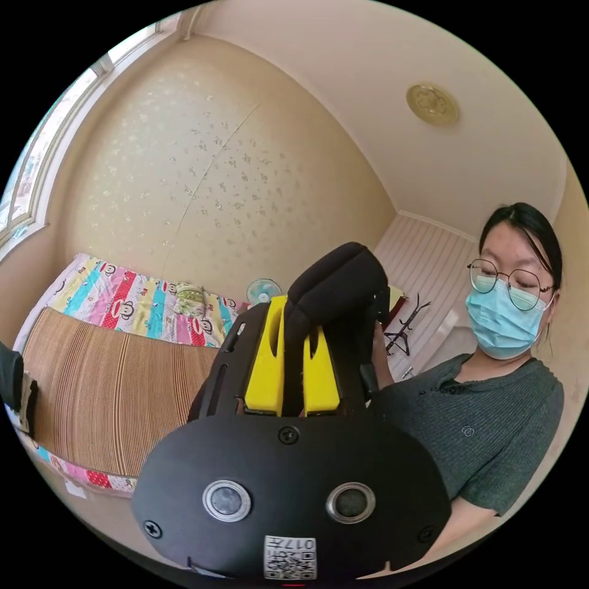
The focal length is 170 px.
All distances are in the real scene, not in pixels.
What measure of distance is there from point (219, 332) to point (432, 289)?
8.236ft

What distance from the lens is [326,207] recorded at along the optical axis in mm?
1749

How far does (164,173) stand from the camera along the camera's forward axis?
2.806 feet

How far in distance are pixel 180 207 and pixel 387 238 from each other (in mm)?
2694

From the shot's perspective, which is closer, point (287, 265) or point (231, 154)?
point (231, 154)

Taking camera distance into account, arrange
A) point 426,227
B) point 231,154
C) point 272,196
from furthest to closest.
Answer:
point 426,227
point 272,196
point 231,154

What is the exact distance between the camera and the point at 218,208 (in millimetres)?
1246

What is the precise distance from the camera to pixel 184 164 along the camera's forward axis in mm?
898

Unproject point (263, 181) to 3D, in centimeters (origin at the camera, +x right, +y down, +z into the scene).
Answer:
(-30.2, -105.9, 129.8)

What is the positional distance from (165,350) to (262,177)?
151.4 centimetres

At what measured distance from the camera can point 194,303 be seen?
1284mm

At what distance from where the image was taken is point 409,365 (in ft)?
6.327

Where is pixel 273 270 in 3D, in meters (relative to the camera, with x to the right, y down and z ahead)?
(-0.262, -0.336, 1.887)

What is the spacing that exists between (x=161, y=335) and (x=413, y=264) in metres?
2.855

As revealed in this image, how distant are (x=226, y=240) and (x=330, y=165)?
52.05 inches

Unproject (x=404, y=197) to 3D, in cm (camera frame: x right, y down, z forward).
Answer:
(149.6, -145.0, 189.9)

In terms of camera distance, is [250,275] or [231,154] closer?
[231,154]

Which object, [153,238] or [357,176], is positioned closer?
[153,238]

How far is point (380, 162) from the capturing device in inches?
60.10

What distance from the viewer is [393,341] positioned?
6.745 ft

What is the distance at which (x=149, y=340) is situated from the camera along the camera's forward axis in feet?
2.513

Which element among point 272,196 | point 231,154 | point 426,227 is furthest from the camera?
point 426,227

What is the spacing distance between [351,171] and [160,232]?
80.99 inches
